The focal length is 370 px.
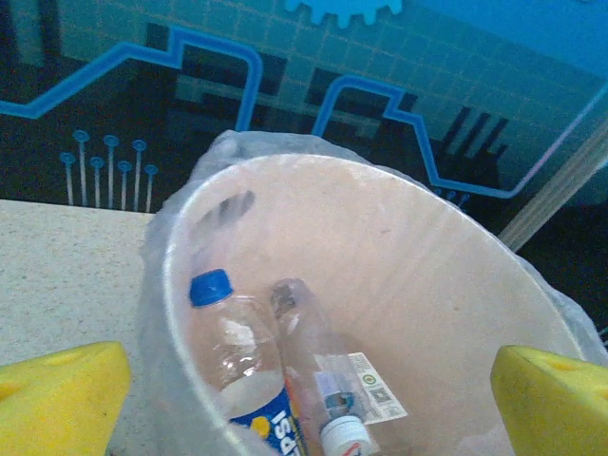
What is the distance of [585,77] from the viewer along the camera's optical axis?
609mm

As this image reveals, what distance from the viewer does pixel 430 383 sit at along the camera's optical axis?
1.104 feet

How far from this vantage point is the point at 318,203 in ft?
1.085

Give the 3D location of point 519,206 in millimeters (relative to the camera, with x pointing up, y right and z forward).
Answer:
(46, 473, 806)

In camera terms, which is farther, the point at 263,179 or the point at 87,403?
the point at 263,179

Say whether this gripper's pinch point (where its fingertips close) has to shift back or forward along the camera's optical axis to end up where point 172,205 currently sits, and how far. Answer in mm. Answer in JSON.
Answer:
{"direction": "forward", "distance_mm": 119}

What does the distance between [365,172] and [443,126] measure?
0.374 m

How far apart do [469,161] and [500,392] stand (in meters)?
0.672

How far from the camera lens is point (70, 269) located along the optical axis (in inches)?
19.12

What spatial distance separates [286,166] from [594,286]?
2.364 feet

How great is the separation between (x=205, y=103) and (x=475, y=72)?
407 mm

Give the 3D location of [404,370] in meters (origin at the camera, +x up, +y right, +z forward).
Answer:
(-0.143, 0.100, 0.368)

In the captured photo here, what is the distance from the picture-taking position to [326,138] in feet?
1.923

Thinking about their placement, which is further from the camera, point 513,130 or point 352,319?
point 513,130

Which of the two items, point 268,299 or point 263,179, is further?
point 268,299

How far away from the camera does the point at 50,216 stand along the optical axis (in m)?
0.537

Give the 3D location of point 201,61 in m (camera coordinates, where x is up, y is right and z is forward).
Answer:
(0.211, -0.130, 0.468)

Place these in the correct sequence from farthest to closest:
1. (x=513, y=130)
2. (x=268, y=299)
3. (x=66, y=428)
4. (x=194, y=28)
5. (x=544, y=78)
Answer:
(x=513, y=130) → (x=544, y=78) → (x=194, y=28) → (x=268, y=299) → (x=66, y=428)

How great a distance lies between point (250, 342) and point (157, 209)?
0.413 metres

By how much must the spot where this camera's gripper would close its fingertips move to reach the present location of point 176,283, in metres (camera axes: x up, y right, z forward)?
(0.006, -0.065, 0.092)

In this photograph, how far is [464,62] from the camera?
546 millimetres

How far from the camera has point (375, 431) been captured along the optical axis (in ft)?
1.018

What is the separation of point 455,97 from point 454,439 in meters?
0.491

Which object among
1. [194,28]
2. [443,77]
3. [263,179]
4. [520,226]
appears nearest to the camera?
[263,179]

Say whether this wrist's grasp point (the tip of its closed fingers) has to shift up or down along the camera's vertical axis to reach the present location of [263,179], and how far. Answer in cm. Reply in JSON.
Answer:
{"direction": "up", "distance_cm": 7.1}

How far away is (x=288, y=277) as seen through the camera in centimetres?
38.7

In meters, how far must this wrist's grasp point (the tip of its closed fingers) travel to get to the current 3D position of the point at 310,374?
0.229
